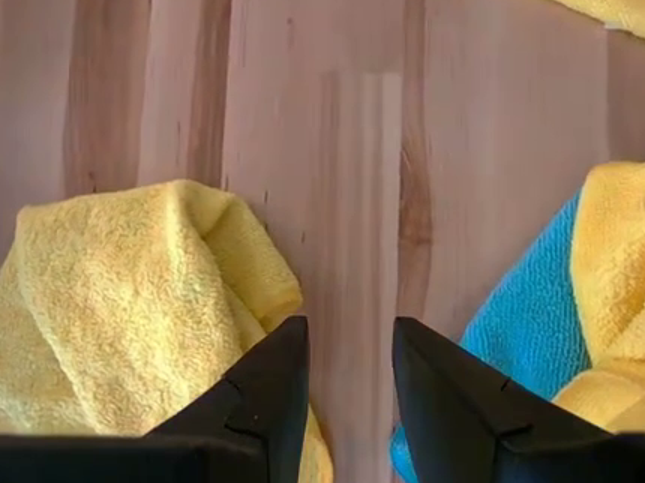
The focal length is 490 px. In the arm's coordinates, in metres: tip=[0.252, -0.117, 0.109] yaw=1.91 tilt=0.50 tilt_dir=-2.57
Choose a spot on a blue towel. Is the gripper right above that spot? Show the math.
Blue towel: at (524, 330)
Spot straight below the gripper: (368, 334)
Error right in the picture ~ 0.063 m
Error up in the picture ~ 0.001 m
Picture right, in the arm's axes = (cos(yaw), sin(yaw)) = (cos(1.91), sin(1.91)) = (-0.333, 0.943)
Picture up, in the arm's axes = (-sin(yaw), cos(yaw)) = (-0.943, -0.333)
Move = error right * picture right + error up * picture up = 0.063 * (-0.333, 0.943) + 0.001 * (-0.943, -0.333) = (-0.022, 0.059) m
Target = tip + move = (0.252, -0.117) + (-0.022, 0.059) = (0.230, -0.058) m
Distance to move = sqrt((-0.022)**2 + 0.059**2) = 0.063 m
Lined up (within 0.02 m)? 0.063 >= 0.02, so no
